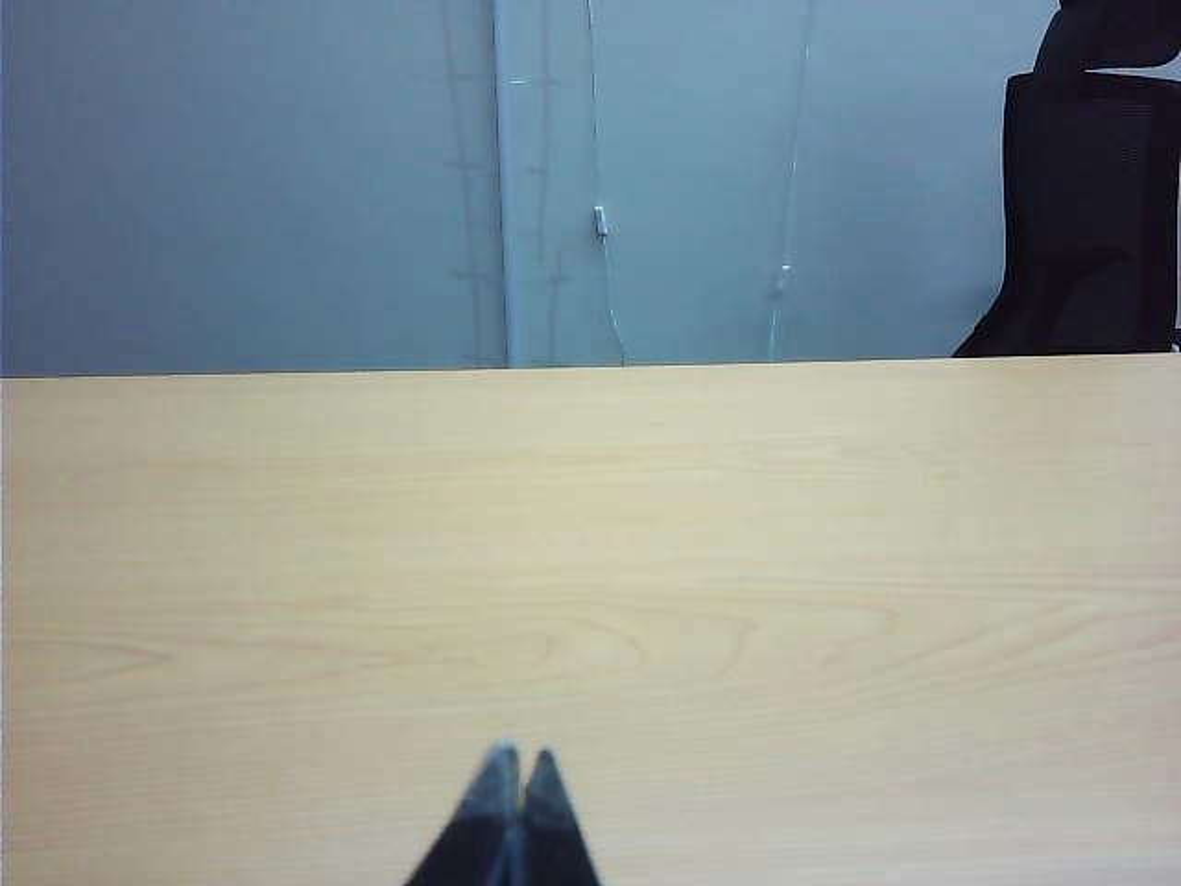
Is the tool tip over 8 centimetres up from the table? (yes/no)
yes
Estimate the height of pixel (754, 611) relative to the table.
0.0 centimetres
